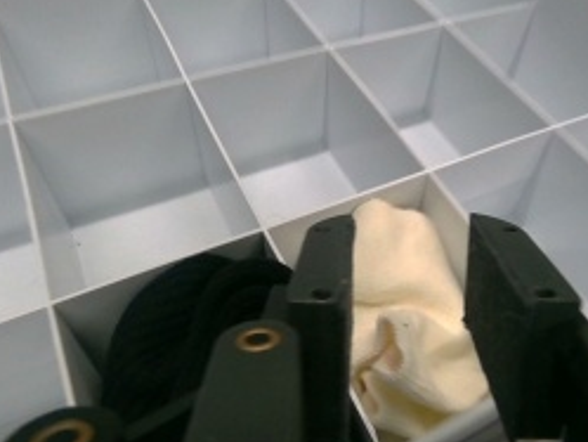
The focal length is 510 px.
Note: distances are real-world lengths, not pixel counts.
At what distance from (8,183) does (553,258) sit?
22.2cm

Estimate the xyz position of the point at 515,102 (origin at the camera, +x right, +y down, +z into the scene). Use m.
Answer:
(0.093, -0.050, 0.206)

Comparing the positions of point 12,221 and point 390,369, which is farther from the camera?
point 12,221

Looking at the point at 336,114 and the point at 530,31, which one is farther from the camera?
the point at 530,31

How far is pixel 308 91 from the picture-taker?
230 millimetres

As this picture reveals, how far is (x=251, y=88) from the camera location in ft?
0.719

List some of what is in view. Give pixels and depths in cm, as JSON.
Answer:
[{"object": "black sock", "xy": [168, 322], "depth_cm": 13.4}]

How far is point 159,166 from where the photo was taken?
8.98 inches

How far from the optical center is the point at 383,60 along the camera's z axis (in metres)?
0.237

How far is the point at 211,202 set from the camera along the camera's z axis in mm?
238

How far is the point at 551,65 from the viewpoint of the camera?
251mm

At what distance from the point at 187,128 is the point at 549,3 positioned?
7.32 inches

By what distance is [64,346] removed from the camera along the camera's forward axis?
0.140 m

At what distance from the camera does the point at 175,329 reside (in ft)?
0.426

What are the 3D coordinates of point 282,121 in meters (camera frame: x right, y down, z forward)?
(-0.005, -0.045, 0.237)

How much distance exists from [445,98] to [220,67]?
0.407 ft

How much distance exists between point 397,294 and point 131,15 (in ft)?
0.619
